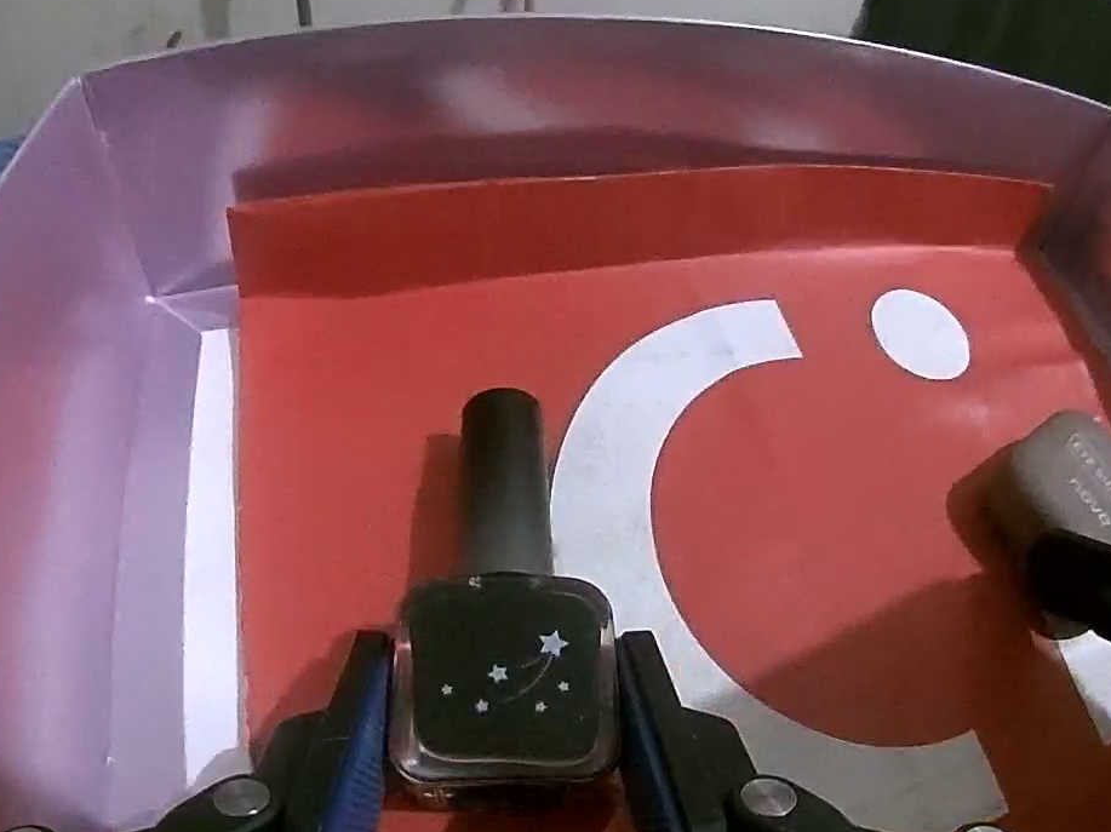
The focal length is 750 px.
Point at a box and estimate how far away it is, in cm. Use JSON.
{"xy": [47, 371], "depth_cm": 12.4}
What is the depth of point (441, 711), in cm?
10.2
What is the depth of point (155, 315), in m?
0.18
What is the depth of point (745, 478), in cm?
15.6
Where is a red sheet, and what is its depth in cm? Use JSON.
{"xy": [847, 564], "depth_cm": 14.4}
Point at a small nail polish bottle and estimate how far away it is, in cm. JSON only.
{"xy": [504, 704], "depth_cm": 10.3}
